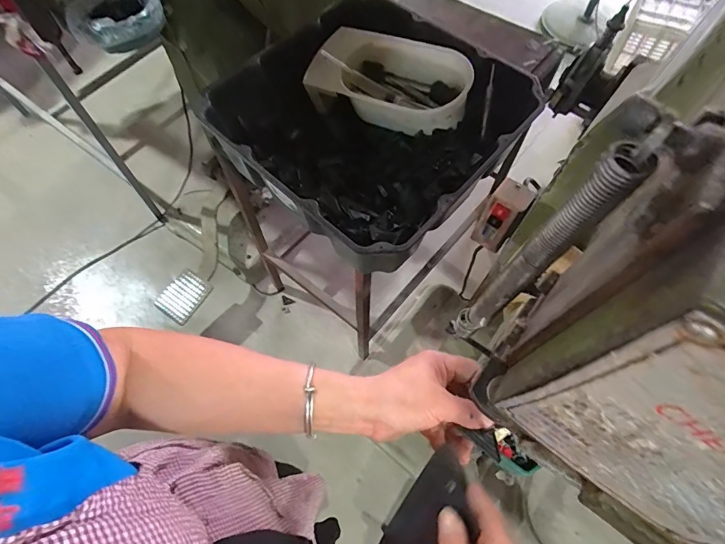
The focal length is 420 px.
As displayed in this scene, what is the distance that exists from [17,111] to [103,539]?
6.099ft

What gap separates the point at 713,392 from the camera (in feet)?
0.25

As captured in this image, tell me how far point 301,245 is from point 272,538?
1225mm

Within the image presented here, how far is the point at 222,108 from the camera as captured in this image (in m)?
0.87

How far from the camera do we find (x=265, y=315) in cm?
142.7

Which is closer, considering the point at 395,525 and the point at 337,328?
the point at 395,525

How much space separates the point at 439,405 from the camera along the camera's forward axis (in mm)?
339

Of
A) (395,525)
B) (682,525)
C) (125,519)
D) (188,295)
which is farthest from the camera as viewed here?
(188,295)

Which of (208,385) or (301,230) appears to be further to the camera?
(301,230)

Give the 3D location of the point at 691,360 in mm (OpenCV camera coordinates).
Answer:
(58, 15, 74)

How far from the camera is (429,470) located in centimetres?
33.9

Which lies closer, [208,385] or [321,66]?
[208,385]

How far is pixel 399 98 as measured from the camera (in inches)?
29.98

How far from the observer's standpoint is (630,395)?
0.10m

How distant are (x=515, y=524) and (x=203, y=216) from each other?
1340mm

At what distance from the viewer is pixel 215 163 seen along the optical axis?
1.38m

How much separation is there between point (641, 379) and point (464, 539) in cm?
27.4

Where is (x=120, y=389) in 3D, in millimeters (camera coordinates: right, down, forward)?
(-190, 92, 331)

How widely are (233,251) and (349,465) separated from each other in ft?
2.65

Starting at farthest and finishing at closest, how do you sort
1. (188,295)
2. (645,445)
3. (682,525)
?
(188,295)
(682,525)
(645,445)

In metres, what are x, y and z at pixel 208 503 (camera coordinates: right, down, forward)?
(-0.149, 0.223, 0.406)

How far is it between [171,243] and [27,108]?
0.67 metres

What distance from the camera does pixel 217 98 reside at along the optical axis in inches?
33.02
